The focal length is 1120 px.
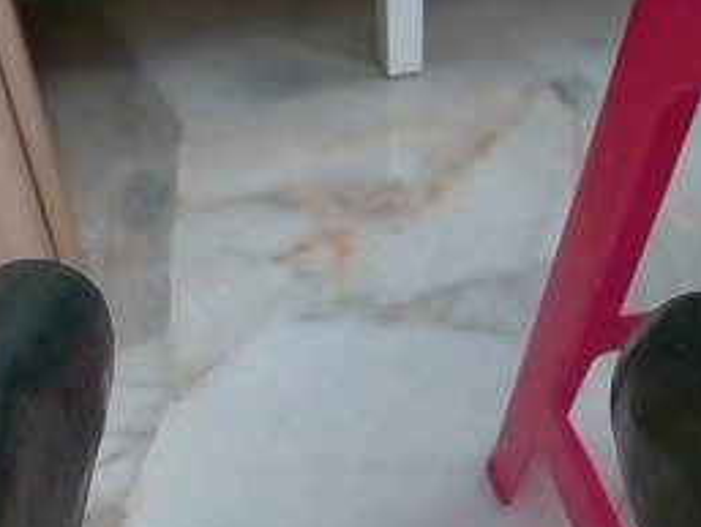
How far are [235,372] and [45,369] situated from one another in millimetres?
803

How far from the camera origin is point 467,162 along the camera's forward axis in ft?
3.53

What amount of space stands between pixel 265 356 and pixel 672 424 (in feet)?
2.65

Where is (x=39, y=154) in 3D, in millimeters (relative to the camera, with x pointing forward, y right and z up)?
(779, -221, 77)

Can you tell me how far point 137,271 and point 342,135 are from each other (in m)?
0.27

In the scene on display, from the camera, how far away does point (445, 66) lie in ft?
3.94

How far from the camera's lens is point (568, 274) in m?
0.64

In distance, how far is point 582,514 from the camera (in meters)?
0.63

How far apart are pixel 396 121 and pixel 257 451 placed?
1.425ft

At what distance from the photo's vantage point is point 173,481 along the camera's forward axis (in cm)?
80.2

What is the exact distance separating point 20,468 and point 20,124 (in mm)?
726

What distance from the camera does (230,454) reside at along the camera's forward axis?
820 millimetres

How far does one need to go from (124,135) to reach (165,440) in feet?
1.34

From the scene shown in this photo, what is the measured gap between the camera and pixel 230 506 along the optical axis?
78.4cm

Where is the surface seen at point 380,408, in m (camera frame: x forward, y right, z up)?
(0.847, 0.022, -0.110)

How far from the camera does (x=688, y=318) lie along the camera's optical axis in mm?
94

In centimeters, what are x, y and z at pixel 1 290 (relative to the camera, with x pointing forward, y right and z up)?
(9.7, -3.1, -0.2)

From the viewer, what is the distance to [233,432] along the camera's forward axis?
32.88 inches
